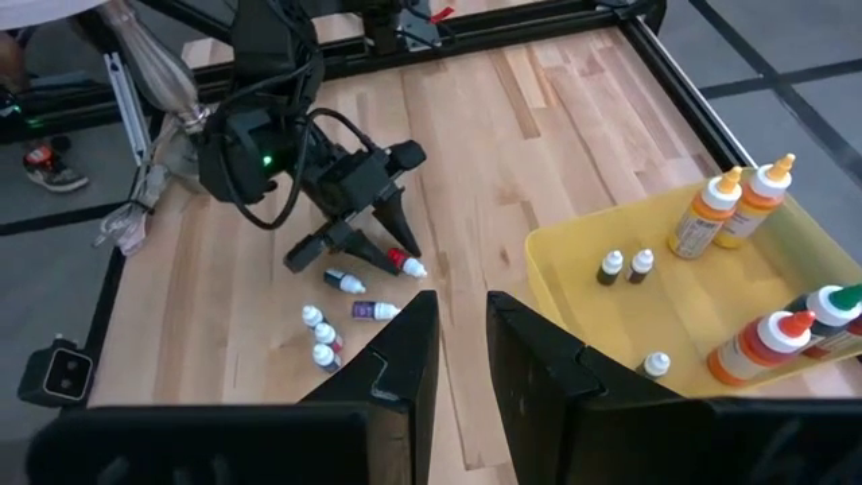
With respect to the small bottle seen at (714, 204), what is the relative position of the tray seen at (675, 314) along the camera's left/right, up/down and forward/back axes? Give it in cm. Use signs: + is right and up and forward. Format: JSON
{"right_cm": -1.3, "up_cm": -10.4, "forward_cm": 3.9}
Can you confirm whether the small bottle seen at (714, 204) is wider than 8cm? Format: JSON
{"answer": false}
